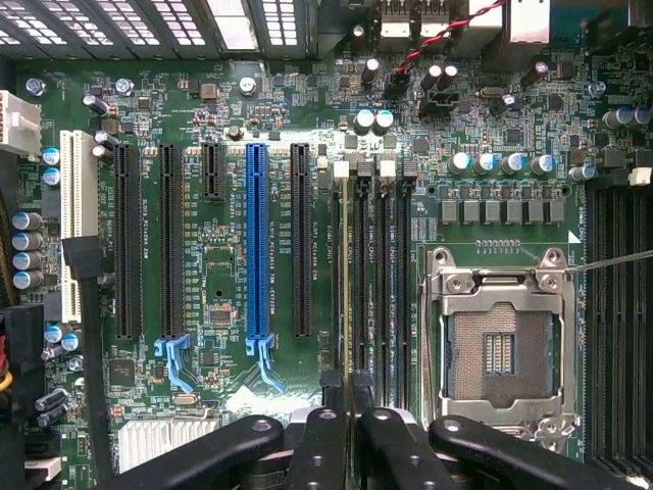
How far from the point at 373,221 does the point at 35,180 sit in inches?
6.42

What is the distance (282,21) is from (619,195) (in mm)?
176

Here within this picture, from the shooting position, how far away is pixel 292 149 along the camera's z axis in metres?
0.18

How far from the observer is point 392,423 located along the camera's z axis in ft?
0.34

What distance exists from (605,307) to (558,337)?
0.03m

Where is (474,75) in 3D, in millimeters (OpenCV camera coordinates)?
(73, -86, 195)

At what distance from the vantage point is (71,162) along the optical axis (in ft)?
0.58

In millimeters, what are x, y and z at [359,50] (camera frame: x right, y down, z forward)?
(16, -96, 192)

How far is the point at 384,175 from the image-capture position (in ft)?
0.57

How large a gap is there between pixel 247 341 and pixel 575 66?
8.14 inches

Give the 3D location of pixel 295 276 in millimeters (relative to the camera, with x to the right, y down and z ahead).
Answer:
(-14, 12, 190)

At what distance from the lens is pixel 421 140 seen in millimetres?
193

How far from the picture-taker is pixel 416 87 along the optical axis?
194mm

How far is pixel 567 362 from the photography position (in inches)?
7.68

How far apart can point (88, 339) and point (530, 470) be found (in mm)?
176

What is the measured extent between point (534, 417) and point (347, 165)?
149 mm

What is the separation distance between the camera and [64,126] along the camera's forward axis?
190 mm

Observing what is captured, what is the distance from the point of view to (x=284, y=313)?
7.61 inches
